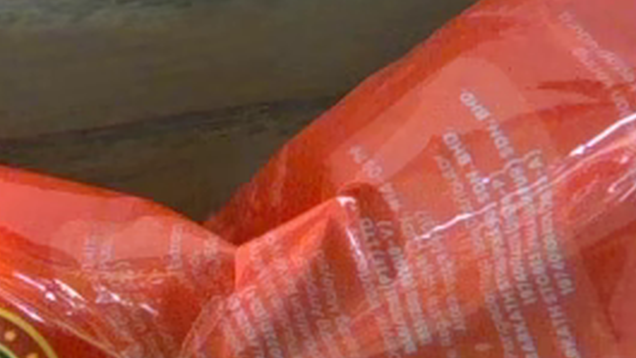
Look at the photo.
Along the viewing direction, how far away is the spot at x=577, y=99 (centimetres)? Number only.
10.1
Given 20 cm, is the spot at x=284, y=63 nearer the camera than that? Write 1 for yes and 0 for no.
1
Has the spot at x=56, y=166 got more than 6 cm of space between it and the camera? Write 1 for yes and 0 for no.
1
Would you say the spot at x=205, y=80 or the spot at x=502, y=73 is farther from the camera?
spot at x=205, y=80
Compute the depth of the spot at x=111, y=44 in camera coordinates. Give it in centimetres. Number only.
12.2
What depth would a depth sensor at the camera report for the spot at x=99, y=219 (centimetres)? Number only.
9.7
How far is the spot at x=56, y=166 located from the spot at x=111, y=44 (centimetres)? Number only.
2.2
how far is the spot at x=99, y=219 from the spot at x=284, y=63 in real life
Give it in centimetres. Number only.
4.4
